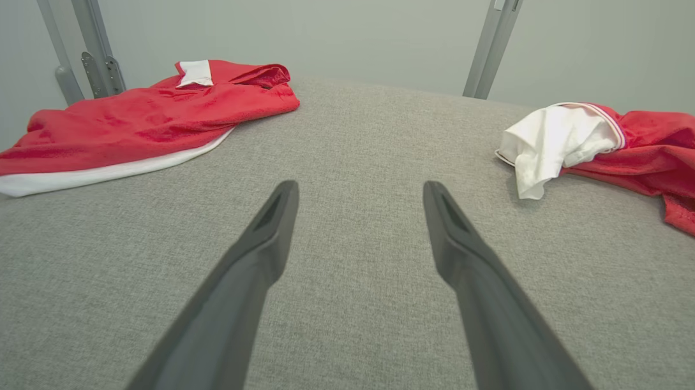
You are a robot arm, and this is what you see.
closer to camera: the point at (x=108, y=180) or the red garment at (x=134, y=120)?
The point at (x=108, y=180).
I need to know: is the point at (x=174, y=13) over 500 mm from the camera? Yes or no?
Yes.
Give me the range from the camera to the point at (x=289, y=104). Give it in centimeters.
About 36.8 cm.
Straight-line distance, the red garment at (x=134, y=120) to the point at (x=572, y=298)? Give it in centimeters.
About 42.5 cm.
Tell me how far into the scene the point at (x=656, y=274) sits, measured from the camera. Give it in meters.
About 0.229 m.
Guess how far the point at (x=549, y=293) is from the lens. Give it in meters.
About 0.215 m.
